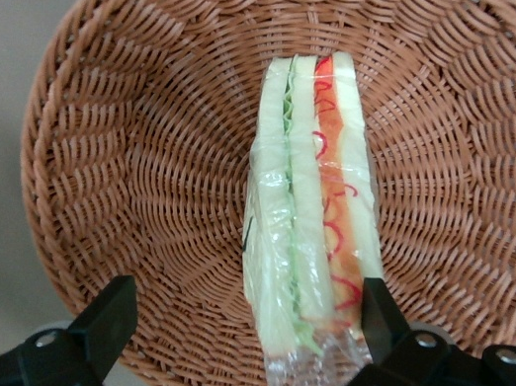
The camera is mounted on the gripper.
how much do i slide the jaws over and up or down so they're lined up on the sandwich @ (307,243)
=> Right: 0.9 inches; up: 0.9 inches
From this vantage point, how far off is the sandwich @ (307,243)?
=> About 5.9 inches
